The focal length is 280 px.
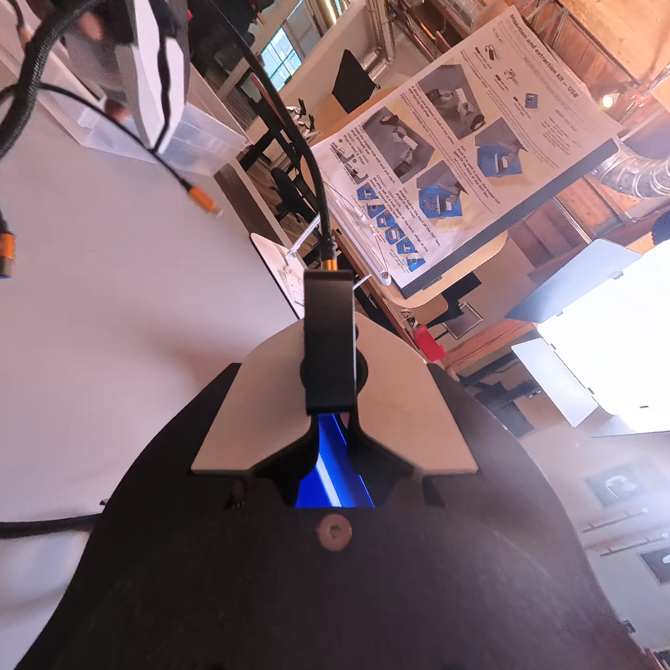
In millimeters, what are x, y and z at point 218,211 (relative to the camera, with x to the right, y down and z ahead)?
(-196, -206, 471)

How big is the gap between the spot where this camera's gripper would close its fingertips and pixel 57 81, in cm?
36.6

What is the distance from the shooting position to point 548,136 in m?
0.465

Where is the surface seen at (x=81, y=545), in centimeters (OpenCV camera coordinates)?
(-12.1, 10.1, 13.4)

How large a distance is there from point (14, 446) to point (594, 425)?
2.469 feet

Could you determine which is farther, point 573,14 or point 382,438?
point 573,14

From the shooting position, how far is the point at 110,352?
198 millimetres

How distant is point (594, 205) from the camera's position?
3.548 metres

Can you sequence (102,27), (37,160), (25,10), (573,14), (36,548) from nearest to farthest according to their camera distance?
(36,548) < (102,27) < (37,160) < (25,10) < (573,14)

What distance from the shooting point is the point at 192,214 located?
40.2 cm

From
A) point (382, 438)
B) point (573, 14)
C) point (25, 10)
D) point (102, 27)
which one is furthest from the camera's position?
point (573, 14)

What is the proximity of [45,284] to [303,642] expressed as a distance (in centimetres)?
25.5

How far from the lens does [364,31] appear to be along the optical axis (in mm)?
4162

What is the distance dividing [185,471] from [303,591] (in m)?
0.036

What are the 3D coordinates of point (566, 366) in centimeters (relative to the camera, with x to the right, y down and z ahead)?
(47.0, 6.5, 56.9)

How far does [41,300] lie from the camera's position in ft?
0.596

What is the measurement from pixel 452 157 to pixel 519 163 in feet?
0.365

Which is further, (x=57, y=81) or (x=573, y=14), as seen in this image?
(x=573, y=14)

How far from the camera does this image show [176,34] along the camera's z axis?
9.00 inches

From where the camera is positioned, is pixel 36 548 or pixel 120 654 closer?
pixel 120 654

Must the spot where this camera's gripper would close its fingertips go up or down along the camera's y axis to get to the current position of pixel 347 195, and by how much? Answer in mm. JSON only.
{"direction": "up", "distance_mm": 228}

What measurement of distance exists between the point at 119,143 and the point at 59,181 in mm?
119

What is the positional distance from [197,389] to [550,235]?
539.0cm

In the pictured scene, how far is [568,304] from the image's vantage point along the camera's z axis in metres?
0.515

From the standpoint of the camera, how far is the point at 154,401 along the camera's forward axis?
20.3cm

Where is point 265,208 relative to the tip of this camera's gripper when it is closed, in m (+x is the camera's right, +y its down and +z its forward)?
(-0.175, -0.309, 0.562)

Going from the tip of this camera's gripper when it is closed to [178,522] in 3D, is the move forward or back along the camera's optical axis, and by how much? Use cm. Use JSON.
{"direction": "back", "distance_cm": 9.0}
